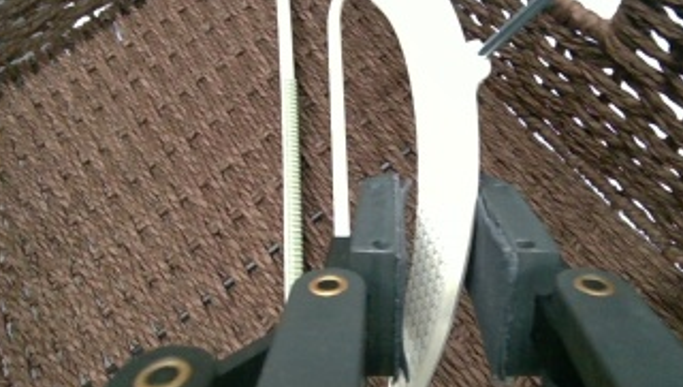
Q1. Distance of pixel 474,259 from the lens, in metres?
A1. It's 0.091 metres away.

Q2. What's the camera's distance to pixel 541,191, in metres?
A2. Roughly 0.192 metres from the viewpoint.

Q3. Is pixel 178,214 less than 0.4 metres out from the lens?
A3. yes

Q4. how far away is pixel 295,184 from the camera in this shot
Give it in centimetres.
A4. Roughly 22.0 centimetres.

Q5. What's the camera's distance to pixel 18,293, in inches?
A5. The camera is 9.2 inches from pixel 18,293.

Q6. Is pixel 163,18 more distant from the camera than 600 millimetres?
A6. no

